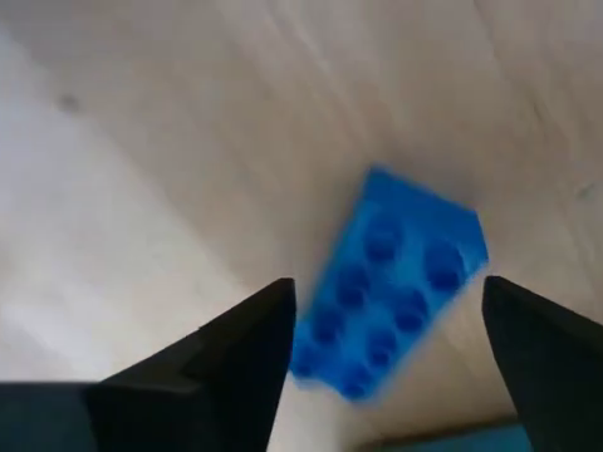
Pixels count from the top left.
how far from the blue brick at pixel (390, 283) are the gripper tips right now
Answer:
0.6 inches.
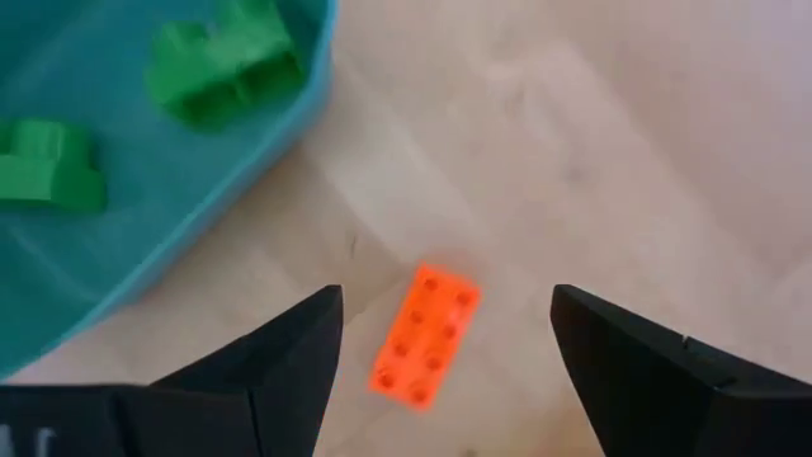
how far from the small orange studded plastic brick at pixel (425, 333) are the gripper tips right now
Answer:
3.3 inches.
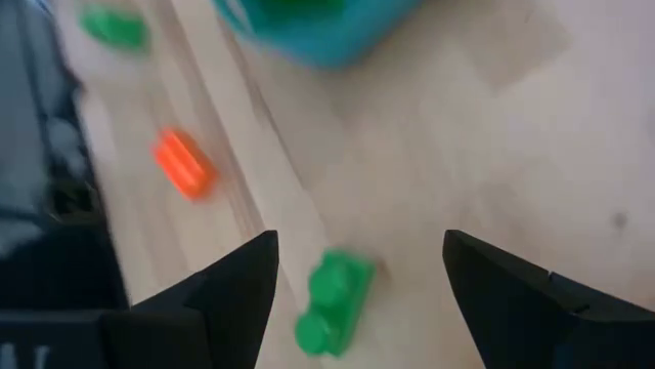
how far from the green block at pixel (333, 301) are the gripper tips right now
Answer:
4.1 inches.
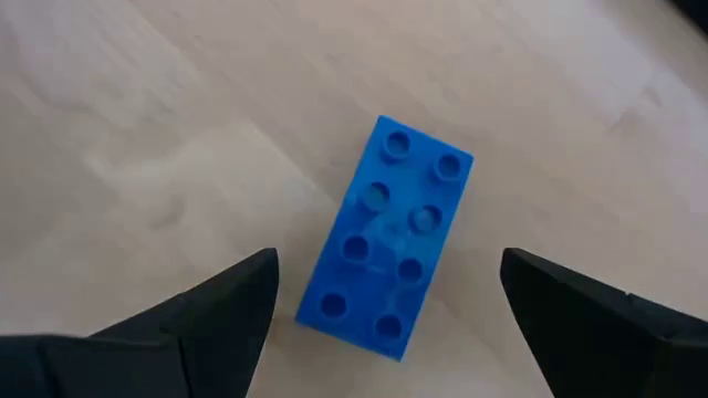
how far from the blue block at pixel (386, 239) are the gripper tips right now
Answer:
0.4 inches.
